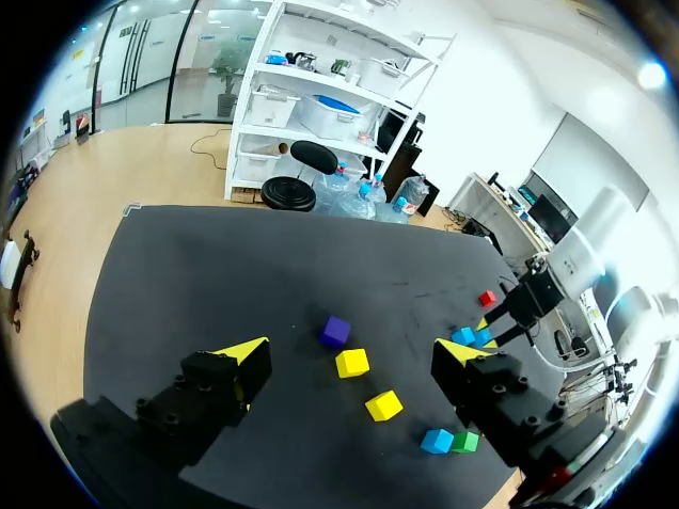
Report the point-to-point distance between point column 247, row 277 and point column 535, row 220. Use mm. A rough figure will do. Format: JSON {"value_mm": 3027}
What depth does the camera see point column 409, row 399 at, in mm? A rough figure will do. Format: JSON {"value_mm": 261}
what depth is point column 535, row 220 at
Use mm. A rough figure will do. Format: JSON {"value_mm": 1939}
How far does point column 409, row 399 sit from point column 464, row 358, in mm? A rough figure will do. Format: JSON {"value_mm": 254}
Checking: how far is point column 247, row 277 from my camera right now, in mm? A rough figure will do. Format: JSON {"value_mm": 307}
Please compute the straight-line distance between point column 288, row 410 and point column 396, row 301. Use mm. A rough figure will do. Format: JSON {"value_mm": 258}
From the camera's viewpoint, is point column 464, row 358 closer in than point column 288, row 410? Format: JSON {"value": true}
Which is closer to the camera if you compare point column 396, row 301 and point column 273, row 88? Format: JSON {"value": "point column 396, row 301"}
